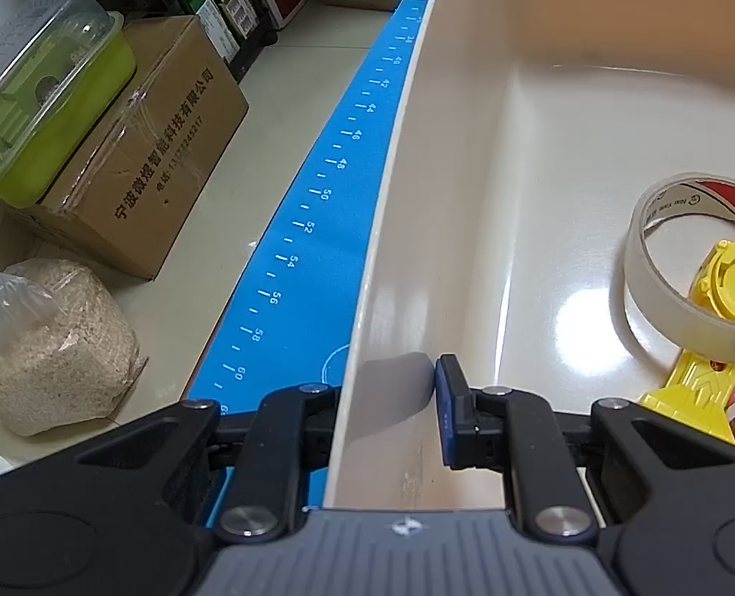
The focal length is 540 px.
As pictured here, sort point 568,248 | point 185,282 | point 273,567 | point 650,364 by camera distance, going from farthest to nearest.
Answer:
point 185,282
point 568,248
point 650,364
point 273,567

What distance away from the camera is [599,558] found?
0.179 feet

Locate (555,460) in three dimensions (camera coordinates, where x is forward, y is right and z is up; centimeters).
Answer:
(7.5, 2.8, -2.5)

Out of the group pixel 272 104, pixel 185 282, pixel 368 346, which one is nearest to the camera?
pixel 368 346

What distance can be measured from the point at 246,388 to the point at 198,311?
0.60 metres

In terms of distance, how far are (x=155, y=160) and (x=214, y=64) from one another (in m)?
0.20

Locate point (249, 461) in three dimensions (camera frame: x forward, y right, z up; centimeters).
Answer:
(7.7, -1.8, -2.5)

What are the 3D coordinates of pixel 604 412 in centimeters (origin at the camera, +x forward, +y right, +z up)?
(8.8, 4.2, -2.1)

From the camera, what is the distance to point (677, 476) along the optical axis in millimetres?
64

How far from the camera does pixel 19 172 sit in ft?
2.03

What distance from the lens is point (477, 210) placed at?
0.658 feet

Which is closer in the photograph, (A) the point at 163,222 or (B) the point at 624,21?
(B) the point at 624,21

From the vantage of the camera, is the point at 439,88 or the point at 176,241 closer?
the point at 439,88

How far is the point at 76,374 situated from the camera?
0.69 metres

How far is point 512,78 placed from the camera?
0.817 ft

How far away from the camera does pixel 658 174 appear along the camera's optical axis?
0.22m

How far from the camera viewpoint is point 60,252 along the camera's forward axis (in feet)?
2.88

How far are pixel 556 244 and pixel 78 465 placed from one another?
20.0 cm

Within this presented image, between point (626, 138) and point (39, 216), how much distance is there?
0.81 meters

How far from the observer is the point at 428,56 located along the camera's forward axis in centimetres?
12.8

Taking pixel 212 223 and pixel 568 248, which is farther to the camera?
pixel 212 223

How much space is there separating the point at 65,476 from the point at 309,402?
0.158 ft

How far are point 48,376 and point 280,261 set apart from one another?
2.007ft
